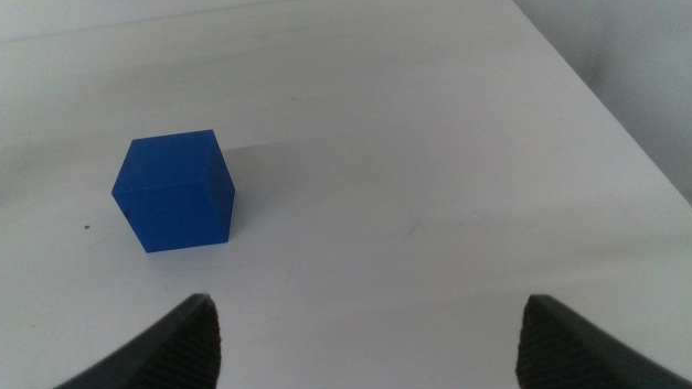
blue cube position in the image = column 174, row 190
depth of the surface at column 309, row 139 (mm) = 382
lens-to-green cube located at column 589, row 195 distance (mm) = Not in frame
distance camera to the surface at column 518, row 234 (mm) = 292
